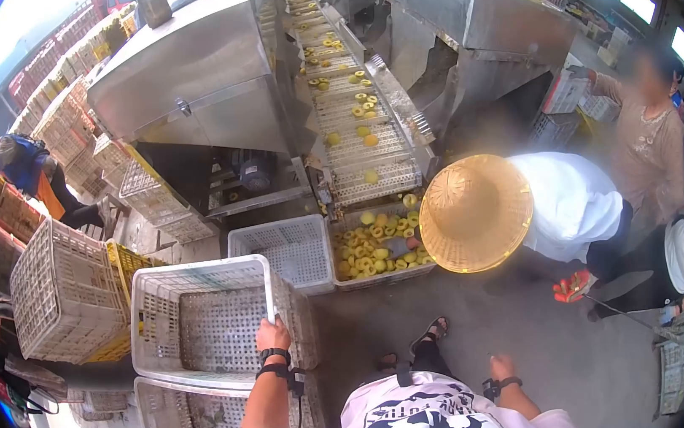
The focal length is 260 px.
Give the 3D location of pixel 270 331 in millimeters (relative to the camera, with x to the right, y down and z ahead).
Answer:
(-168, 277, 547)

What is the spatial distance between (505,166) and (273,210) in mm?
1359

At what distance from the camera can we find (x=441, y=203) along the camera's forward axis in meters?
0.58

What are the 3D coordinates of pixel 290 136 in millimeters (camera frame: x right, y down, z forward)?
(-179, -267, 859)

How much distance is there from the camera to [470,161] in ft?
2.31

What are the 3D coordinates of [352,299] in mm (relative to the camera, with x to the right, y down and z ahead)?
(59, 497, 1448)

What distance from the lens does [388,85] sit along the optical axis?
4.241 feet

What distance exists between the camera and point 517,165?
593 mm

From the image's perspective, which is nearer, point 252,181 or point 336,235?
point 252,181

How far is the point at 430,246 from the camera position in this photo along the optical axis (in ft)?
2.38

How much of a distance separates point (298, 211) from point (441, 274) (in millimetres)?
899

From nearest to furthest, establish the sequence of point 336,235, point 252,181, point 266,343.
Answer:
point 266,343, point 252,181, point 336,235

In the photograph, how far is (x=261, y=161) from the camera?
114.3cm

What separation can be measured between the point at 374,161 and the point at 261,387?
0.98m

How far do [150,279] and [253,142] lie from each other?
0.64 metres

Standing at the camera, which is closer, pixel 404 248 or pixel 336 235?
pixel 404 248

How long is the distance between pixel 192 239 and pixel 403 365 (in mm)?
1438

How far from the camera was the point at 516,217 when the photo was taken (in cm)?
54.2

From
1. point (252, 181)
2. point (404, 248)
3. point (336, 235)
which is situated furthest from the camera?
point (336, 235)

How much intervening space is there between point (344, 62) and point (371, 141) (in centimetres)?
73.9

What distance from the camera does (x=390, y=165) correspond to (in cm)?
112.7

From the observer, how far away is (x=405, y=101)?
1.21 meters
